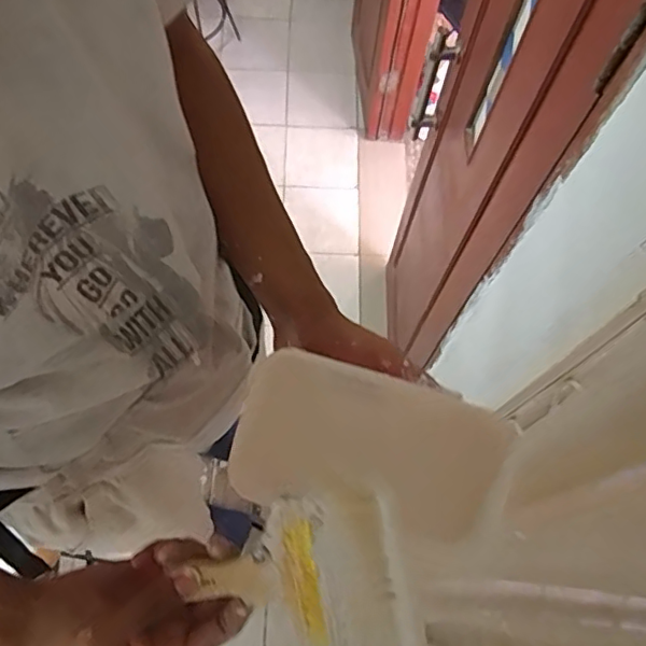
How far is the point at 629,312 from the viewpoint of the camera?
1.905 feet

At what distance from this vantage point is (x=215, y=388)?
519 mm

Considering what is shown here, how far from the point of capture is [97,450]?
1.489 feet

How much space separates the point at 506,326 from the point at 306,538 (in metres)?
0.750

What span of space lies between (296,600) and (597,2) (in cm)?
71.2

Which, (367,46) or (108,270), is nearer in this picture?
(108,270)

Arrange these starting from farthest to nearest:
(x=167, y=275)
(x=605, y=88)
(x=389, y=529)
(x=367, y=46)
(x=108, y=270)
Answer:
(x=367, y=46)
(x=605, y=88)
(x=167, y=275)
(x=108, y=270)
(x=389, y=529)

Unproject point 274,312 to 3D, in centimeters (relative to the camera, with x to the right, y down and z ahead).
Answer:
(-4.0, -0.8, 49.3)

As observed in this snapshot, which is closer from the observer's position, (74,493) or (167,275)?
(167,275)

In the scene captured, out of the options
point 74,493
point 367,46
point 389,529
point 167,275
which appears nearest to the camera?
point 389,529

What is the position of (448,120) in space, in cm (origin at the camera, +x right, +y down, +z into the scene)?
(28.3, -45.8, 135.8)

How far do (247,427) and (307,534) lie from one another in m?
0.138

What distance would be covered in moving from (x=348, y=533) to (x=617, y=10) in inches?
25.13

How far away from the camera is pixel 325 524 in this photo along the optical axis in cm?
33.9

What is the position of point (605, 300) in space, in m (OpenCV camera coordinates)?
(0.291, -0.023, 0.619)

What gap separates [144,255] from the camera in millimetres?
367

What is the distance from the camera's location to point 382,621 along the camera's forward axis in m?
0.324

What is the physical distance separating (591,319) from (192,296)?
43.4cm

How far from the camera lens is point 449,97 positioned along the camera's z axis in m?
1.367

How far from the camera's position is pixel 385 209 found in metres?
2.440

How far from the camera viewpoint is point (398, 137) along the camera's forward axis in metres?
2.492

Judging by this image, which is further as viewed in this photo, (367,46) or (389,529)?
(367,46)

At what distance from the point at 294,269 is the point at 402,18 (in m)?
1.839
